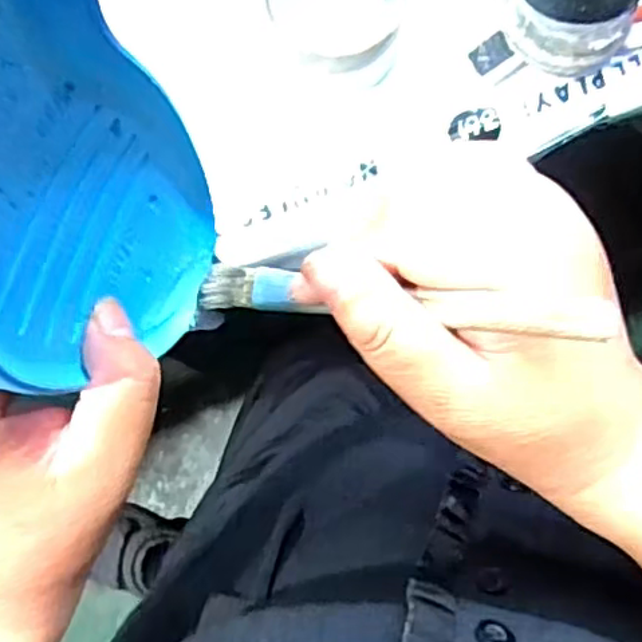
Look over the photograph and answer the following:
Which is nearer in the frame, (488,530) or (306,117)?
(488,530)

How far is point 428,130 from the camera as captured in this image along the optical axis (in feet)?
1.575

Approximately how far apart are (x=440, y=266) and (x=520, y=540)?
190mm

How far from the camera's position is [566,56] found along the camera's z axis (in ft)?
1.511

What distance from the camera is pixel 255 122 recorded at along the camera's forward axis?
0.480 m

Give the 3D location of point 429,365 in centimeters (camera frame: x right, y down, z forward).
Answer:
(3.1, 1.2, 21.9)

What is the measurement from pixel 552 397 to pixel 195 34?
0.366 meters

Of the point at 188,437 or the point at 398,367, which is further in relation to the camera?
the point at 188,437

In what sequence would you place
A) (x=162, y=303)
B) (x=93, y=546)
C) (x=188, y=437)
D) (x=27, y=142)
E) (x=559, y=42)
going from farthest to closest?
(x=188, y=437), (x=559, y=42), (x=162, y=303), (x=93, y=546), (x=27, y=142)

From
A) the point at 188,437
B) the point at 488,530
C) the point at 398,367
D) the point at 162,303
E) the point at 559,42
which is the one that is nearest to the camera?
the point at 398,367

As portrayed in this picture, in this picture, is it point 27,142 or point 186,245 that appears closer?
point 27,142

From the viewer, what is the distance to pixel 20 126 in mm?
183

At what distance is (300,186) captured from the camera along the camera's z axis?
0.473m

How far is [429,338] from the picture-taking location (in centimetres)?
21.8

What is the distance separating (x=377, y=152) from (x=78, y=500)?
0.311 meters

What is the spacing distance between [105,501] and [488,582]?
6.07 inches

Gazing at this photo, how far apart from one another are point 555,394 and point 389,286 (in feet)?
0.184

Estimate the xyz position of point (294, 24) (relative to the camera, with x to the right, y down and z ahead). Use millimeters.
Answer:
(-17, -187, 489)

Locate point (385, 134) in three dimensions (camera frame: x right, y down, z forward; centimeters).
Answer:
(4.0, -11.6, 48.2)

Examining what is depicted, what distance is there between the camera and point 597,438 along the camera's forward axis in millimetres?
230

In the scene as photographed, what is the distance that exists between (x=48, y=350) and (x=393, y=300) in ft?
0.331

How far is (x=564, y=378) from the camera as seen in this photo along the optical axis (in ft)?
0.715

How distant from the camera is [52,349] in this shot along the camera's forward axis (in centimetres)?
22.9
